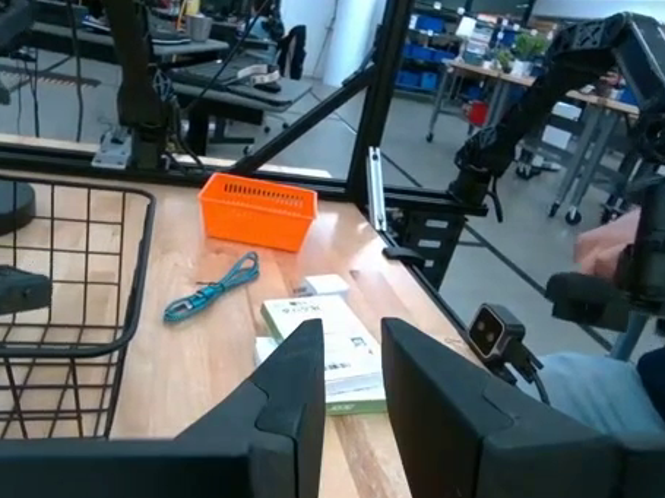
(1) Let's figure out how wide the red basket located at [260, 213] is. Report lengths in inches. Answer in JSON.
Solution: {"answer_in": 5.7}
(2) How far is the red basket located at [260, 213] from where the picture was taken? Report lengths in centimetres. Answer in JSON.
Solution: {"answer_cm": 62.1}
